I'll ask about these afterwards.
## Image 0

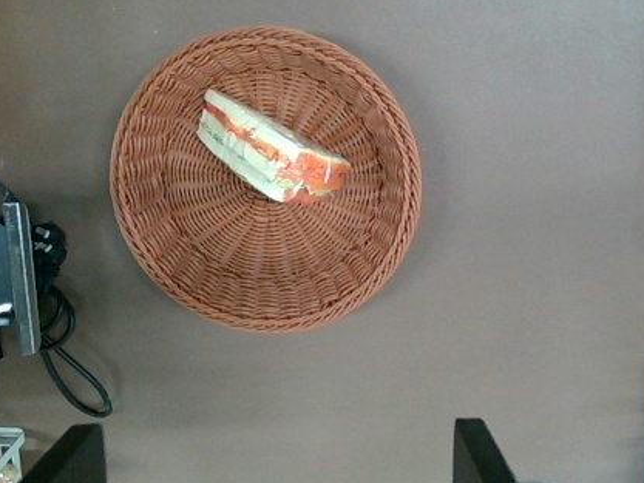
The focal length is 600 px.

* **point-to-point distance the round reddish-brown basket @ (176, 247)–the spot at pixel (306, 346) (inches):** 7.0
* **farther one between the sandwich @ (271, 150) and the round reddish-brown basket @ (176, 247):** round reddish-brown basket
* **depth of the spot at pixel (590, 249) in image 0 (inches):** 24.4
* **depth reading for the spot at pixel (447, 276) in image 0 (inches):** 25.1
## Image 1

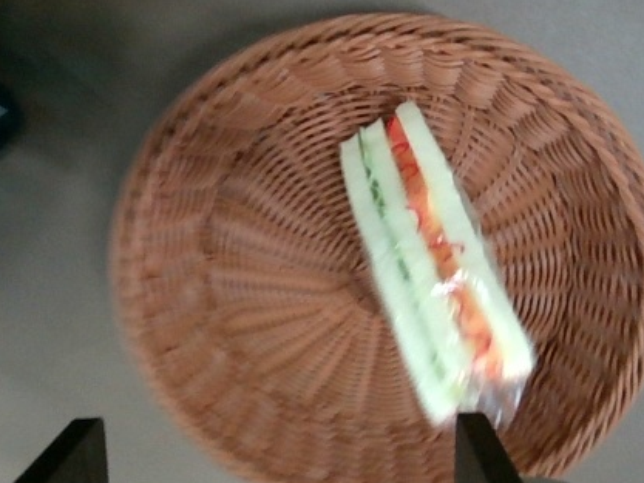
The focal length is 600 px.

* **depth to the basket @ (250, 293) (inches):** 14.6
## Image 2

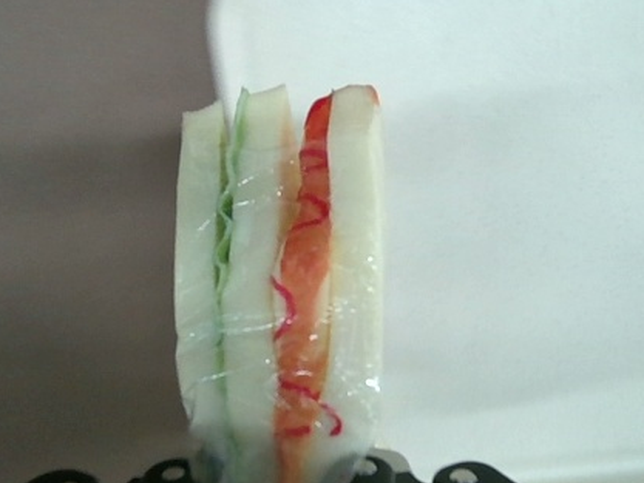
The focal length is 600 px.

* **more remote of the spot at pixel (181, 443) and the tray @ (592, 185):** spot at pixel (181, 443)
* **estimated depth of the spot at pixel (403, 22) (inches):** 9.5
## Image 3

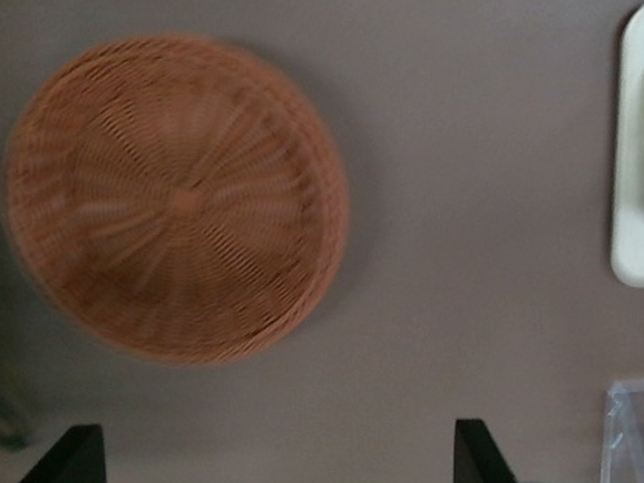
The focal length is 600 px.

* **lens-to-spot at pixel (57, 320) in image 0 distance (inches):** 26.0
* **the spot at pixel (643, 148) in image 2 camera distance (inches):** 9.9
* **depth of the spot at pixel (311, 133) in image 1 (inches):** 12.9
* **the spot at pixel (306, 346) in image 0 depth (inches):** 26.4
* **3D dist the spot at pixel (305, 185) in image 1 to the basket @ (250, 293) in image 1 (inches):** 3.0
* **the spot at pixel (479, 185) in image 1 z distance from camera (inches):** 12.8
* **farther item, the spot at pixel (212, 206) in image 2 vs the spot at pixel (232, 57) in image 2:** spot at pixel (232, 57) in image 2
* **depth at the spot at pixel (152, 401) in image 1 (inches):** 16.5
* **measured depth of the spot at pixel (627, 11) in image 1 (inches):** 11.7
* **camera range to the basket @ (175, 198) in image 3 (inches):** 22.3
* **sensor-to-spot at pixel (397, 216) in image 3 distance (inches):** 22.4
